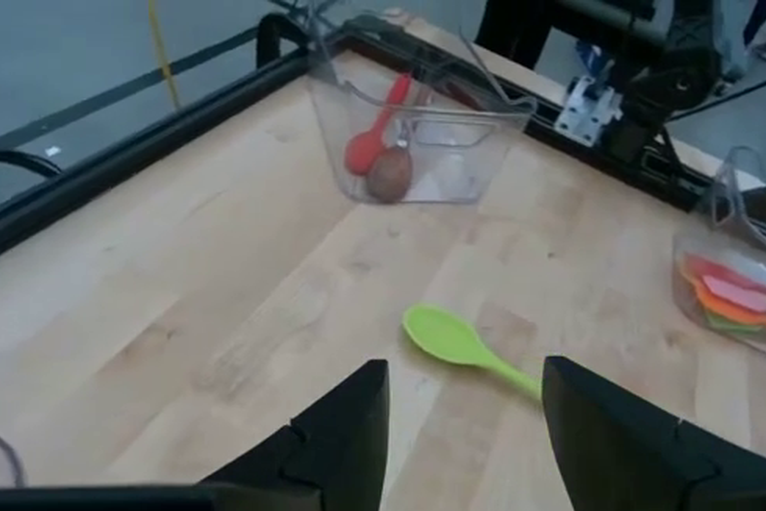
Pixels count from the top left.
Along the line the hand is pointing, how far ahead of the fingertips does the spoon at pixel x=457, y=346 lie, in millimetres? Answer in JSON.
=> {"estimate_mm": 234}
